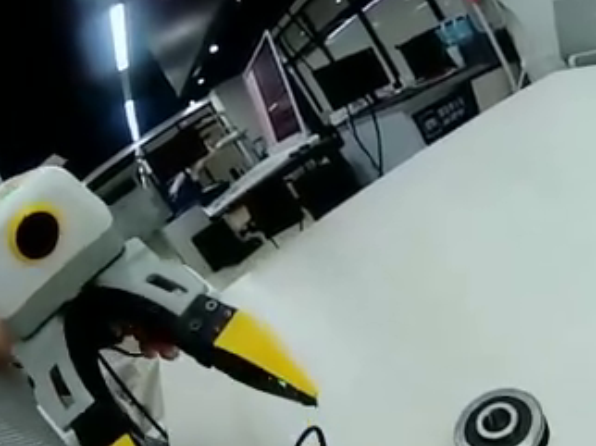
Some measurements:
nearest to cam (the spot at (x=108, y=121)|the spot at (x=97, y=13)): the spot at (x=97, y=13)
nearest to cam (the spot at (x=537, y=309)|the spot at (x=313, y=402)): the spot at (x=313, y=402)
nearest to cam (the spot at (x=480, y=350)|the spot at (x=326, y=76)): the spot at (x=480, y=350)
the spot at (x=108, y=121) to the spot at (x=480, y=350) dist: 488.2 centimeters
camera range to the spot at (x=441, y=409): 18.3 centimeters
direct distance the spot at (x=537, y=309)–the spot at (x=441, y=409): 9.1 centimeters
